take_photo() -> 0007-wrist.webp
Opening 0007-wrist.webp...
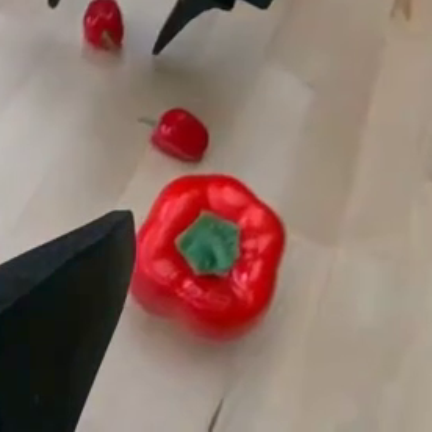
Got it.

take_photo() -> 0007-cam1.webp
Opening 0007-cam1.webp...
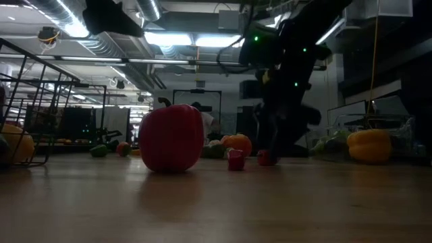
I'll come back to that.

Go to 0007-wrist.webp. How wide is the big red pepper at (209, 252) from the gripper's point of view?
About 66 millimeters, judging by the image.
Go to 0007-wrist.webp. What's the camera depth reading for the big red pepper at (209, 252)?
It's roughly 229 millimeters from the lens.
